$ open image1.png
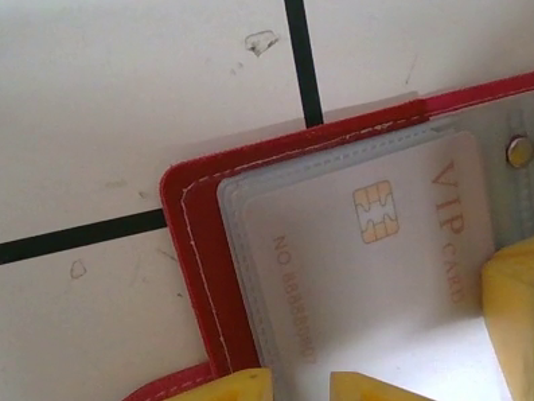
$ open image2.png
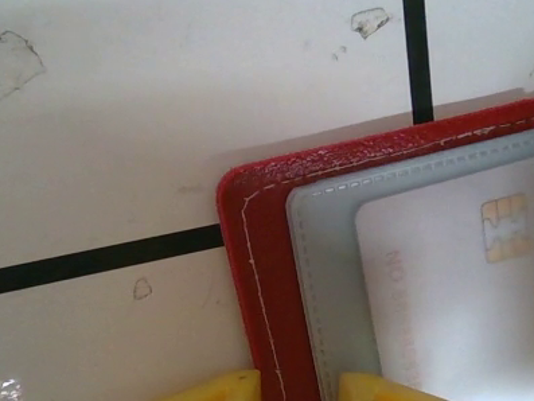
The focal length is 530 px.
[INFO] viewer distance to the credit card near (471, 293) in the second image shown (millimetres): 91
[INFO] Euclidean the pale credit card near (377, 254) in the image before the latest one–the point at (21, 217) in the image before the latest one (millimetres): 68
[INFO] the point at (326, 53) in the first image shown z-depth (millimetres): 108
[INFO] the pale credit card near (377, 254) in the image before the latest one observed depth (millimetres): 106
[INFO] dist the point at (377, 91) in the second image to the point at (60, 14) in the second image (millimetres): 50
